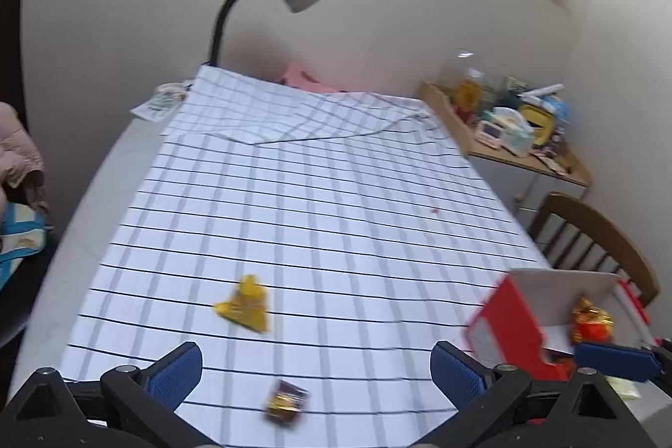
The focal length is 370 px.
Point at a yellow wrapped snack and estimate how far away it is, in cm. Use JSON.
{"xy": [244, 306], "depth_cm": 36.0}
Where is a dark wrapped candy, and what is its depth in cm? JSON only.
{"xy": [285, 403], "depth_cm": 29.5}
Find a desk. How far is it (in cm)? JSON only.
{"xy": [320, 205], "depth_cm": 56.5}
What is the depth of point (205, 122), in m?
0.686
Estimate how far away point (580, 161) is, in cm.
105.2
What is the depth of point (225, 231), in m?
0.474
